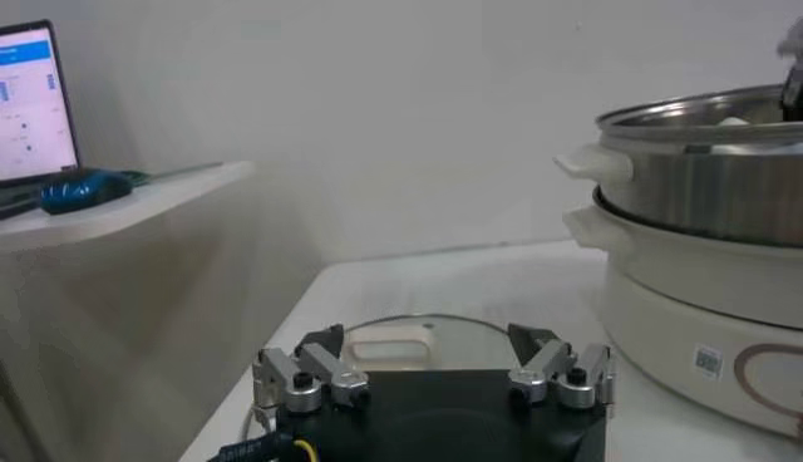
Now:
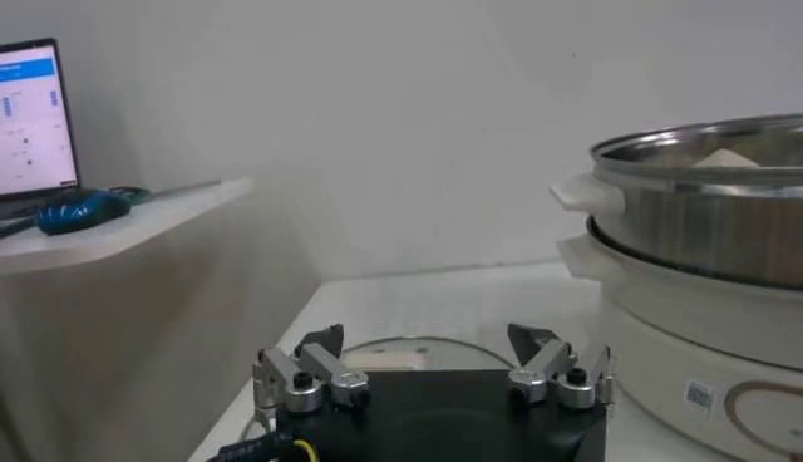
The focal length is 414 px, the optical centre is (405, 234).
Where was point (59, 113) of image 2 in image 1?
[57, 97]
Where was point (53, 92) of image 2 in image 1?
[49, 75]
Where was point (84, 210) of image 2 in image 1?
[86, 189]
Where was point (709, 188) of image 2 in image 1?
[719, 149]
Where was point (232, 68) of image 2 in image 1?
[230, 49]
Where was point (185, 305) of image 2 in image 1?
[189, 290]
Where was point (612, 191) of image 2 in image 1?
[620, 157]
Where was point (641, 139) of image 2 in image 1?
[648, 111]
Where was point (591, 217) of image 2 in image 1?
[598, 188]
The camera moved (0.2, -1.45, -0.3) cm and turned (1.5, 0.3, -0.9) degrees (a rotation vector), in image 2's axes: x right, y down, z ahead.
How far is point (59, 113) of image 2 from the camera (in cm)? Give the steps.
Match in image 1: (57, 97)
Lens distortion: small
Without the rotation = (57, 97) rotated by (-1.5, -0.3, 0.9) degrees = (58, 103)
Shift in y = 103 - 113 = -10 px
Pixels from centre = 103 - 234 = -131 px
Depth = (focal length * move down - pixels from centre * move ahead) / shift = (414 * (-1.45) - (-131) * (-0.3)) / (-10) = (-600.3 - 39.3) / (-10) = -639.6 / (-10) = 64.0 cm
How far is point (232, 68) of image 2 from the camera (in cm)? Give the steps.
Match in image 1: (230, 49)
Lens distortion: small
Without the rotation = (230, 49) rotated by (-1.5, -0.3, 0.9) degrees = (232, 59)
Shift in y = 59 - 68 = -9 px, too small to triangulate
Depth ≈ 66.5 cm
